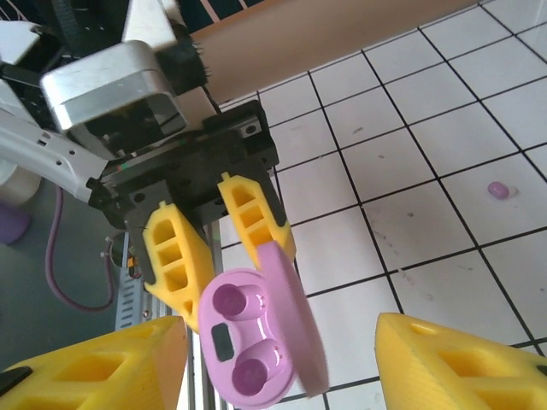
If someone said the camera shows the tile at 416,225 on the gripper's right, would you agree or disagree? agree
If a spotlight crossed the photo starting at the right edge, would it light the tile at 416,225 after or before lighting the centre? before
